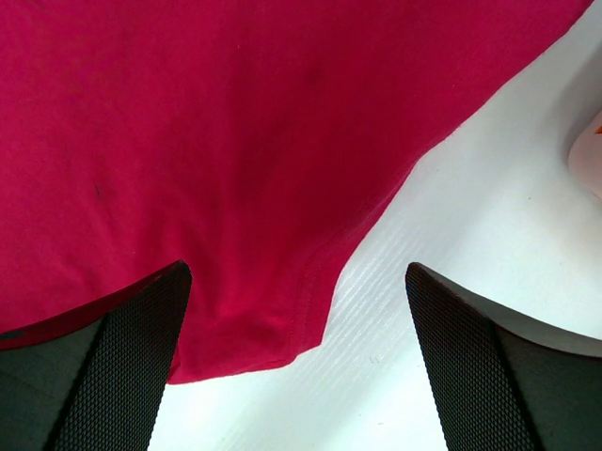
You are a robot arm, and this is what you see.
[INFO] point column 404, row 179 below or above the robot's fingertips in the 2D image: Above
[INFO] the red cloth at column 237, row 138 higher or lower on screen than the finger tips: Higher
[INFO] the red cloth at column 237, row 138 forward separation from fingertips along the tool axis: 6cm
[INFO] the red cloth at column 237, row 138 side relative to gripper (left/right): Left
